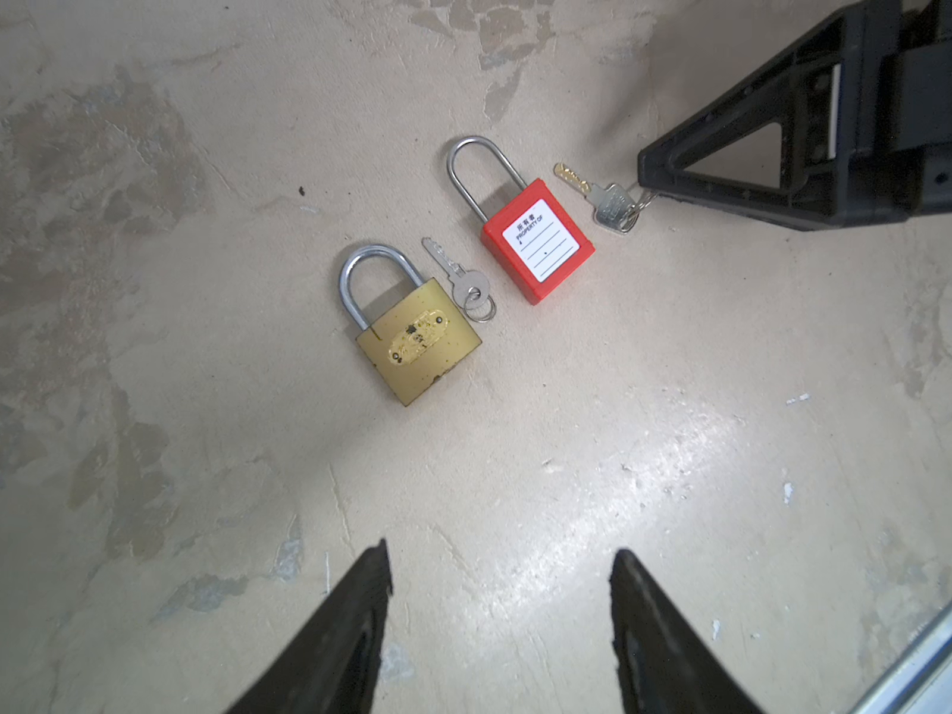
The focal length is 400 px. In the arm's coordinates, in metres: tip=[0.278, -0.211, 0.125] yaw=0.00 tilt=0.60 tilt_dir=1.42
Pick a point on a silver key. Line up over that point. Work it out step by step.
Silver key: pixel (458, 278)
Where the gripper would land: (473, 481)
Offset right in the picture ≈ -0.009 m
Offset up in the picture ≈ 0.098 m
Picture right, in the arm's axes = (cos(yaw), sin(yaw)) = (cos(0.00), sin(0.00)) = (1.000, 0.000)
Picture up, in the arm's axes = (-sin(yaw), cos(yaw)) = (0.000, 1.000)
Move = offset right × picture right + offset up × picture up = -0.009 × (1.000, 0.000) + 0.098 × (0.000, 1.000) = (-0.009, 0.098) m
Goal = tip + move = (0.278, -0.211) + (-0.009, 0.098) = (0.269, -0.113) m
Distance to move = √((-0.009)² + 0.098²) = 0.098 m
Already lined up (within 0.02 m)? 0.098 ≥ 0.02, so no
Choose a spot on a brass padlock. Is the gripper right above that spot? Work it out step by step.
Brass padlock: pixel (417, 345)
Where the gripper would land: (473, 481)
Offset right in the picture ≈ -0.028 m
Offset up in the picture ≈ 0.063 m
Picture right, in the arm's axes = (cos(yaw), sin(yaw)) = (cos(0.00), sin(0.00)) = (1.000, 0.000)
Picture up, in the arm's axes = (-sin(yaw), cos(yaw)) = (0.000, 1.000)
Move = offset right × picture right + offset up × picture up = -0.028 × (1.000, 0.000) + 0.063 × (0.000, 1.000) = (-0.028, 0.063) m
Goal = tip + move = (0.278, -0.211) + (-0.028, 0.063) = (0.250, -0.148) m
Distance to move = √((-0.028)² + 0.063²) = 0.069 m
Lined up (within 0.02 m)? 0.069 ≥ 0.02, so no
